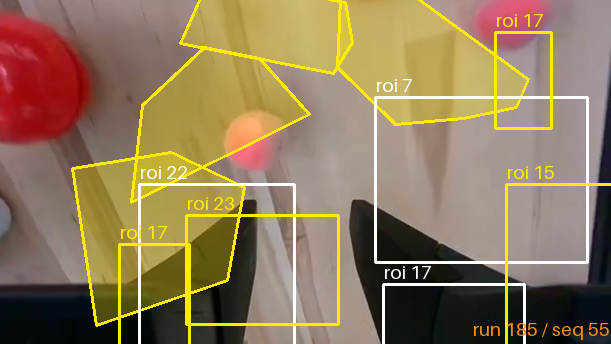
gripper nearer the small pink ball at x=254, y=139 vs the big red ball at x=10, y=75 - The small pink ball.
